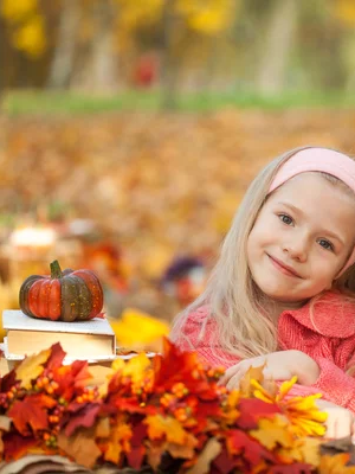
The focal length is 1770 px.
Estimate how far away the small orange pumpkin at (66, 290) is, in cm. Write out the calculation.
Endpoints: (19, 291), (103, 290)
Real size ≈ 9.0 cm
Size in the image = √((103 − 19)² + (291 − 290)²) = 84 px
Depth = focal length × real size ÷ size in the image = 1770 × 9.0 ÷ 84 = 189.6 cm
